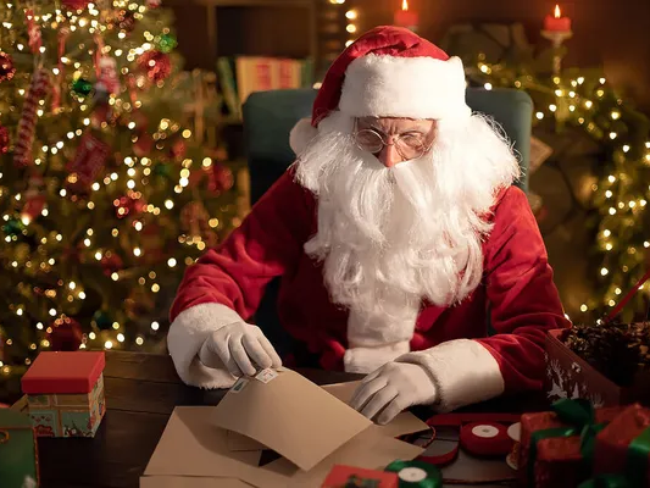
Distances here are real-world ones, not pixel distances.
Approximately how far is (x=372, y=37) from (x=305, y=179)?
1.17ft

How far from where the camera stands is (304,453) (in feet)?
3.38

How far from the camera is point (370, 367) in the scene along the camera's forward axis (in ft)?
5.20

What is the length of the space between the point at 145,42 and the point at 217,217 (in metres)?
0.77

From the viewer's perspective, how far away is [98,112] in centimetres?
274

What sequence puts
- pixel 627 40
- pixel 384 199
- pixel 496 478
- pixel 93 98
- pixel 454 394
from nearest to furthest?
pixel 496 478 < pixel 454 394 < pixel 384 199 < pixel 93 98 < pixel 627 40

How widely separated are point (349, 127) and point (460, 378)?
652mm

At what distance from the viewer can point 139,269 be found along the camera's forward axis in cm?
297

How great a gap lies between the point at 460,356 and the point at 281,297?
0.60m

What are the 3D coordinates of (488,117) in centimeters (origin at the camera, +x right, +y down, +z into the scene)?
(40, -31, 176)

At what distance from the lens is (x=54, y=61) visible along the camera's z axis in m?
2.67

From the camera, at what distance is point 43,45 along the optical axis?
2644 millimetres

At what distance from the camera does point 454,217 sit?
5.12ft

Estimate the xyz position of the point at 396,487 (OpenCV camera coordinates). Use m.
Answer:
(0.09, 0.30, 0.90)

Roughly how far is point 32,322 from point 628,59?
2.91 m

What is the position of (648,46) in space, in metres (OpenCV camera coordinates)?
(1.50, -0.91, 3.35)

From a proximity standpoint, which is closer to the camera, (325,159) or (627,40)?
(325,159)

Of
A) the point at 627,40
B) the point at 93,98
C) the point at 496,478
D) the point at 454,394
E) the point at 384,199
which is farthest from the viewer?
the point at 627,40

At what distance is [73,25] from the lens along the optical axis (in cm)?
268

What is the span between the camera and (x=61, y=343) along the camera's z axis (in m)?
2.64

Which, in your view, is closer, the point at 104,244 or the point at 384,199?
the point at 384,199

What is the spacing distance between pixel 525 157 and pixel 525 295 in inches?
18.1

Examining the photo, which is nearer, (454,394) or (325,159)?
(454,394)
